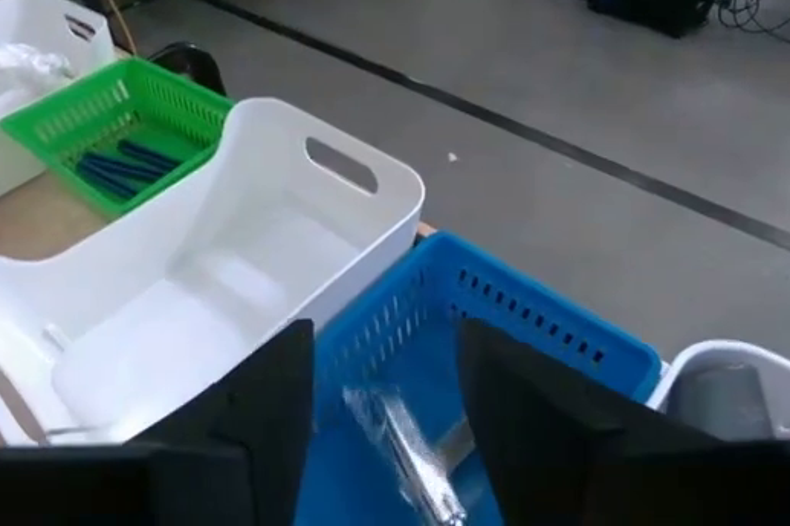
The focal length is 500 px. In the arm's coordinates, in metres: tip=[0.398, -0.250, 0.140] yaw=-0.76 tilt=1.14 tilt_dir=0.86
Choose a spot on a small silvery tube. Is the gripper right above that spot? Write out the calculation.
Small silvery tube: pixel (416, 453)
Going straight down, the gripper lands at: (404, 524)
Error right in the image ~ 0.008 m
Error up in the image ~ 0.030 m
Image right, in the arm's axes = (cos(yaw), sin(yaw)) = (cos(-0.76), sin(-0.76)) = (0.725, -0.689)
Image up, in the arm's axes = (-sin(yaw), cos(yaw)) = (0.689, 0.725)
Move = error right * image right + error up * image up = 0.008 * (0.725, -0.689) + 0.030 * (0.689, 0.725) = (0.026, 0.016) m
Goal = tip + move = (0.398, -0.250) + (0.026, 0.016) = (0.424, -0.234) m
Length of the move = sqrt(0.026**2 + 0.016**2) = 0.031 m
Lined up (within 0.02 m)? 0.031 >= 0.02, so no
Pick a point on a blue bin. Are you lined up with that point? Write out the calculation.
Blue bin: pixel (556, 318)
Going straight down, the gripper lands at: (404, 524)
Error right in the image ~ 0.075 m
Error up in the image ~ 0.070 m
Image right, in the arm's axes = (cos(yaw), sin(yaw)) = (cos(-0.76), sin(-0.76)) = (0.725, -0.689)
Image up, in the arm's axes = (-sin(yaw), cos(yaw)) = (0.689, 0.725)
Move = error right * image right + error up * image up = 0.075 * (0.725, -0.689) + 0.070 * (0.689, 0.725) = (0.103, -0.001) m
Goal = tip + move = (0.398, -0.250) + (0.103, -0.001) = (0.501, -0.251) m
Length of the move = sqrt(0.103**2 + (-0.001)**2) = 0.103 m
Lined up (within 0.02 m)? 0.103 >= 0.02, so no
